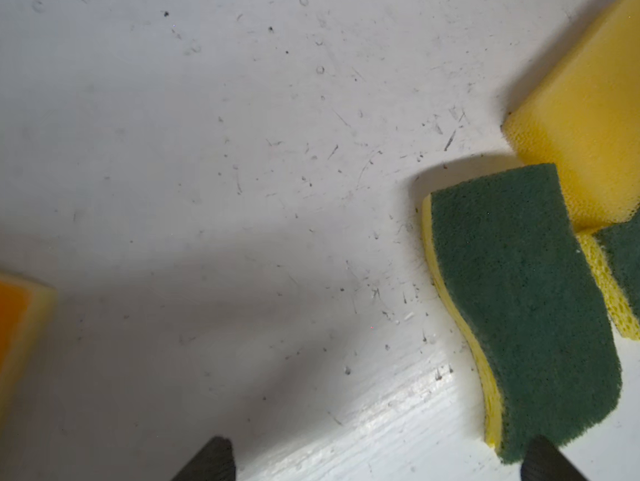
After a pan to centre the green-topped sponge seen at (516, 287) that stops halfway, on which side of centre does the green-topped sponge seen at (516, 287) remain, right or left?
Right.
Where would you grab the green-topped sponge seen at (516, 287), its right or left side, to pull it out toward the nearest side edge of the image?
Right.
